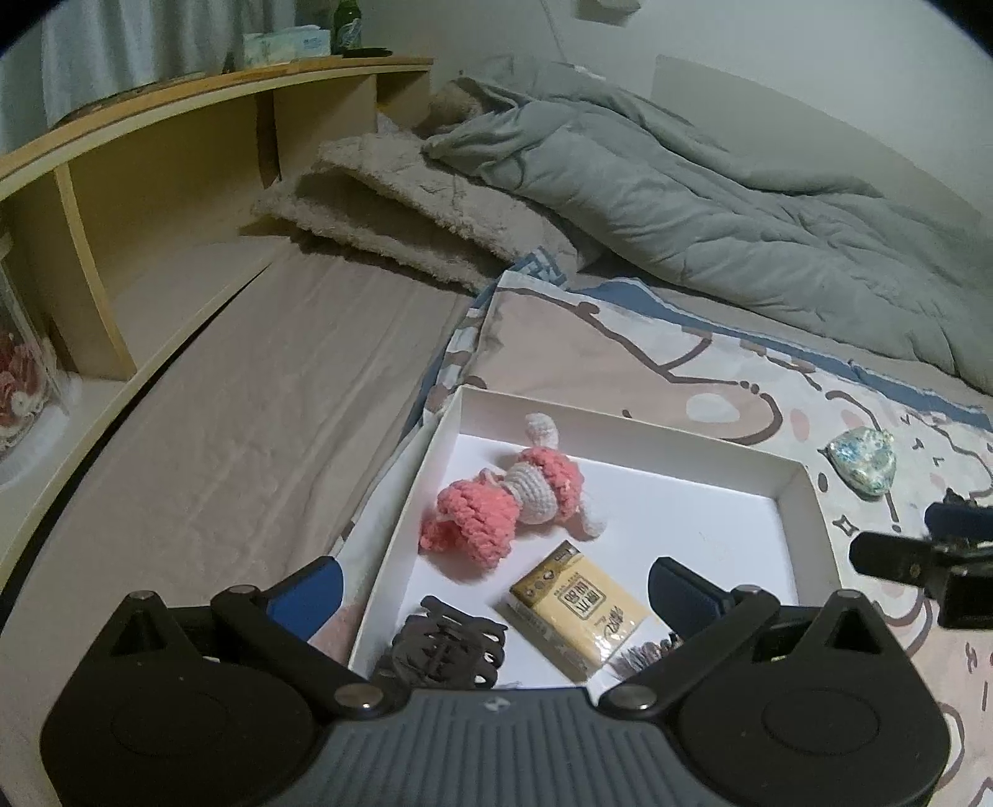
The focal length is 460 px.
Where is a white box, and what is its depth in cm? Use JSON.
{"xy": [736, 514], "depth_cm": 35.4}
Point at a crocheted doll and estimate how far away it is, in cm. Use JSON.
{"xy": [477, 516], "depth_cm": 27.5}
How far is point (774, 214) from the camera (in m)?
0.700
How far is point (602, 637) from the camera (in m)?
0.247
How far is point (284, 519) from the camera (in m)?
0.325
